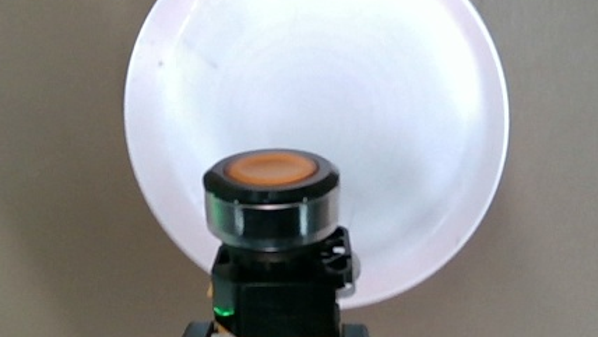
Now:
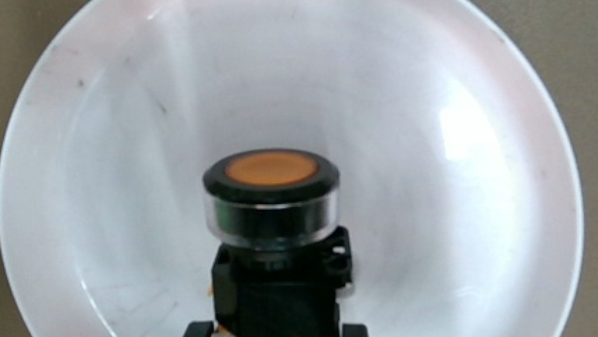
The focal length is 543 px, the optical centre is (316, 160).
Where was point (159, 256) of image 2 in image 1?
hidden
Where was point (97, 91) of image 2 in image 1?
[172, 65]
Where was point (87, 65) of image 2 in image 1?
[162, 49]
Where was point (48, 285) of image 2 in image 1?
[172, 201]
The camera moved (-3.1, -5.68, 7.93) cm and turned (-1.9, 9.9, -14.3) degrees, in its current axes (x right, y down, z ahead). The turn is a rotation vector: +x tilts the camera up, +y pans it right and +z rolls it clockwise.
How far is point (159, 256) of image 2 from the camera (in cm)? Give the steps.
Match in image 1: hidden, so can't triangulate
Depth ≈ 19.2 cm
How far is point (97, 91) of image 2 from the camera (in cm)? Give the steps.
Match in image 1: (172, 65)
Lens distortion: small
Without the rotation = (172, 65) rotated by (1.9, -9.9, 14.3) degrees = (98, -7)
Disparity in y = -7 − 91 = -98 px
Pixels from centre = -7 − 160 = -167 px
Depth = (focal length × move down − pixels from centre × move ahead) / disparity = (543 × (-5.68) − (-167) × 7.93) / (-98) = (-3084.24 − (-1324.31)) / (-98) = -1759.93 / (-98) = 18.0 cm
